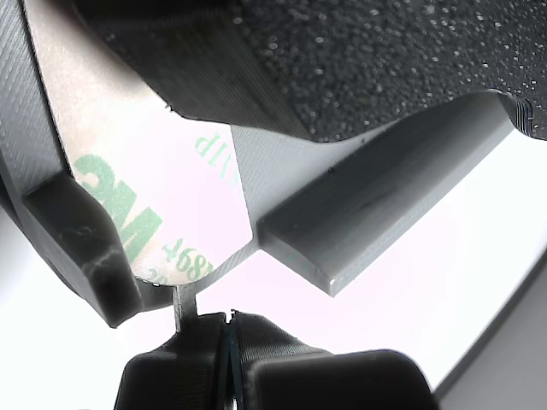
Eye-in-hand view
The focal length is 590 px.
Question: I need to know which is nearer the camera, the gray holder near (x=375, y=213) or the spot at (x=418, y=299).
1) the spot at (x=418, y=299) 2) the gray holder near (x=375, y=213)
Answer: 2)

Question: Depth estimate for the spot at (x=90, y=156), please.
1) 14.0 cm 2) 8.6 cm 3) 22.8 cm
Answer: 2)

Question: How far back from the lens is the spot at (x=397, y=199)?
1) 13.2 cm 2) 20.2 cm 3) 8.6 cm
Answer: 1)

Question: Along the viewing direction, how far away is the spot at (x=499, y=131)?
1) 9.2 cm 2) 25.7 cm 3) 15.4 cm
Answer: 3)

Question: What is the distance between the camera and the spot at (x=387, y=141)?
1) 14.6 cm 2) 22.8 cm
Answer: 1)

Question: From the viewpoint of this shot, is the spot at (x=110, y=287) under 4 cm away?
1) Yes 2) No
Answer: 2)

